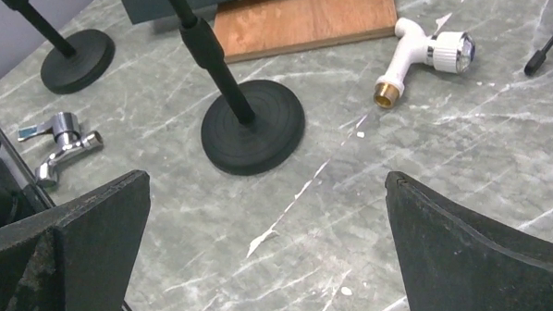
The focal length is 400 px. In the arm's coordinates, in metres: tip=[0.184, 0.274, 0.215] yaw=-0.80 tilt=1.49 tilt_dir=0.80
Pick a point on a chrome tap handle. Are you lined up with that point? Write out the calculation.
Chrome tap handle: at (61, 144)
Spot straight below the gripper: (349, 299)
Error right in the picture ≈ -0.312 m
Error up in the picture ≈ 0.179 m
Picture right, in the arm's axes = (cos(yaw), sin(yaw)) = (cos(-0.80), sin(-0.80)) = (0.697, -0.717)
Picture up, in the arm's axes = (-sin(yaw), cos(yaw)) = (0.717, 0.697)
Move = error right · picture right + error up · picture up = -0.312 · (0.697, -0.717) + 0.179 · (0.717, 0.697) = (-0.089, 0.348) m
New position = tip + move = (0.184, 0.274) + (-0.089, 0.348) = (0.095, 0.622) m
Distance to move = √((-0.089)² + 0.348²) = 0.359 m
Lined up (within 0.02 m)? 0.359 ≥ 0.02, so no
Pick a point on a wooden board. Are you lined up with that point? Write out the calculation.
Wooden board: at (306, 15)
Spot straight below the gripper: (349, 299)
Error right in the picture ≈ -0.018 m
Error up in the picture ≈ 0.312 m
Picture right, in the arm's axes = (cos(yaw), sin(yaw)) = (cos(-0.80), sin(-0.80)) = (0.697, -0.717)
Picture up, in the arm's axes = (-sin(yaw), cos(yaw)) = (0.717, 0.697)
Move = error right · picture right + error up · picture up = -0.018 · (0.697, -0.717) + 0.312 · (0.717, 0.697) = (0.211, 0.230) m
New position = tip + move = (0.184, 0.274) + (0.211, 0.230) = (0.395, 0.504) m
Distance to move = √(0.211² + 0.230²) = 0.312 m
Lined up (within 0.02 m)? 0.312 ≥ 0.02, so no
